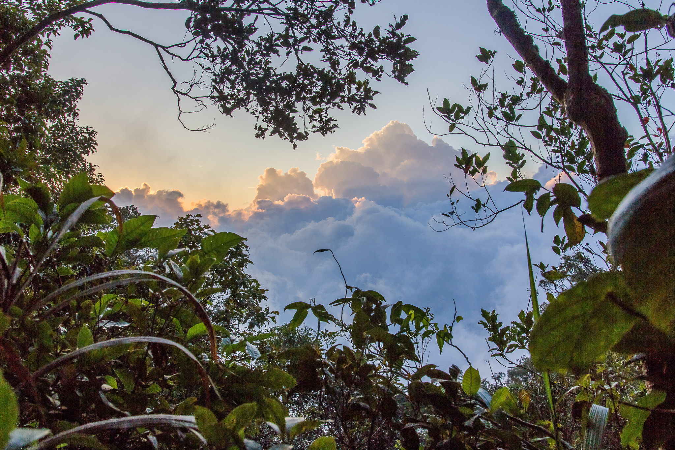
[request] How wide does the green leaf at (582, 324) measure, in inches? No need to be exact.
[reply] 3
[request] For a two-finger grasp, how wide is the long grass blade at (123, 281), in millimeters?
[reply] 16
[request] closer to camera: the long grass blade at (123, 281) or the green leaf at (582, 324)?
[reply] green leaf
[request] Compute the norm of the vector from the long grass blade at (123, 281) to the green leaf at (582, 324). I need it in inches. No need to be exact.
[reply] 26
